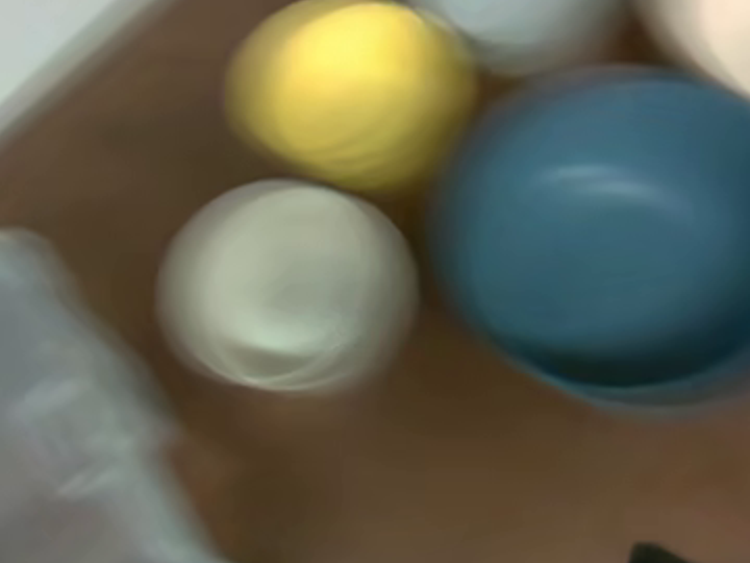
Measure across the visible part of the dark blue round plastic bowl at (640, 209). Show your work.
Real span ≈ 17.0 cm
Edges: (540, 374), (726, 95)
Apparent span = √((726 − 540)² + (374 − 95)²) = 335 px
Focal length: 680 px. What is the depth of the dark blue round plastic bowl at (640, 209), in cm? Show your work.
Depth = focal length × real span ÷ apparent span = 680 × 17.0 ÷ 335 = 34.5 cm
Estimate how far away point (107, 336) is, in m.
0.45
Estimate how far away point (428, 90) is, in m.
0.42
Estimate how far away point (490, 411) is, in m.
0.36
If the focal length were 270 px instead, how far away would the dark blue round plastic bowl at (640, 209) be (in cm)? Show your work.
Depth = focal length × real span ÷ apparent span = 270 × 17.0 ÷ 335 = 13.7 cm
